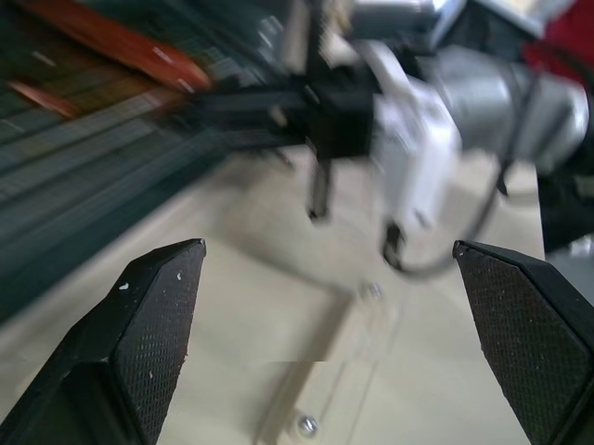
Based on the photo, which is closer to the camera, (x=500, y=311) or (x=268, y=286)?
(x=500, y=311)

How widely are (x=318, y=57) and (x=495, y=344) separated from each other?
6.06 inches

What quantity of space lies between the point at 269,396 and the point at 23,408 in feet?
0.56

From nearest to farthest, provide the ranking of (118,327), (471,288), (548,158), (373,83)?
1. (118,327)
2. (471,288)
3. (373,83)
4. (548,158)

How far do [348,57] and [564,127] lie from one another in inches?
5.61

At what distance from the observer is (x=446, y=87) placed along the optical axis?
7.76 inches

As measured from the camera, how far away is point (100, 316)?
2.55 inches

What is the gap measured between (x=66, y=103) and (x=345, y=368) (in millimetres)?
237

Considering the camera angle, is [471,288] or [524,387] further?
[471,288]

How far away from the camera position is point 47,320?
0.18 metres

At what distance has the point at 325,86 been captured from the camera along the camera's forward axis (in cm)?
17.5

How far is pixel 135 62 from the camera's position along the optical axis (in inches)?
8.61

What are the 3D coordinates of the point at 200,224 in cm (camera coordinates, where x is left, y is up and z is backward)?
(6.8, 0.0, -26.0)

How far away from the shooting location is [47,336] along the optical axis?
17.9cm

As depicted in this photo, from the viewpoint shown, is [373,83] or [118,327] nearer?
[118,327]

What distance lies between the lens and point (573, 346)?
6.0 centimetres

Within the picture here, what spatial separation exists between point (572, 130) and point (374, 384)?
7.79 inches

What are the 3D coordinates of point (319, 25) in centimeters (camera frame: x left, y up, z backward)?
(-1.1, 9.7, -17.6)

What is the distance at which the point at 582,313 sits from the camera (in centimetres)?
6.4

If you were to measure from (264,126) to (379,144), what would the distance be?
59mm

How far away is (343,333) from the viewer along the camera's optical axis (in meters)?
0.25

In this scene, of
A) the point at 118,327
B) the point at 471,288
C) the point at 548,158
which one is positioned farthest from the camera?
the point at 548,158

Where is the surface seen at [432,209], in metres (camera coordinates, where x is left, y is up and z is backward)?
(-0.055, 0.006, -0.149)
